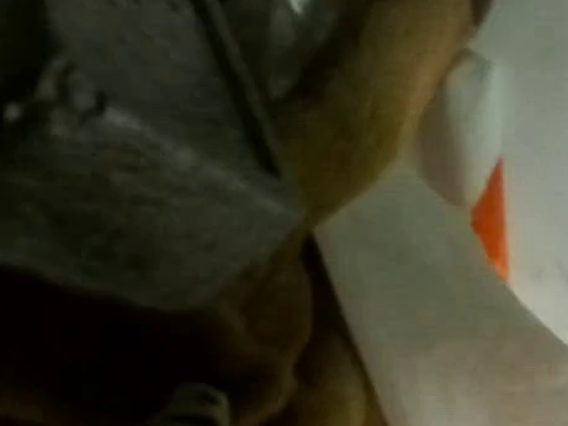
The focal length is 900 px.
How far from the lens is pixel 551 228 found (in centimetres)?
21.5

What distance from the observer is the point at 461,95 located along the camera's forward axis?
0.686 feet

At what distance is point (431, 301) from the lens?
6.68 inches

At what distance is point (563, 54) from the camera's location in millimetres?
208

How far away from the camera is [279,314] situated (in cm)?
15.7

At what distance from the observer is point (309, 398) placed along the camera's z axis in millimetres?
157

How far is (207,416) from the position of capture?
134mm

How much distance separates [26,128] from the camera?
0.108 m

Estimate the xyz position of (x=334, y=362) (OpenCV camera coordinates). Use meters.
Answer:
(0.009, 0.027, 0.162)

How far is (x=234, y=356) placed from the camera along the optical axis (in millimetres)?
146

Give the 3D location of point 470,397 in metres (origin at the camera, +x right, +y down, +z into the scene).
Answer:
(0.034, 0.034, 0.163)

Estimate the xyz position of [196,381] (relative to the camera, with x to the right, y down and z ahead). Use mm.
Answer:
(-14, 28, 146)
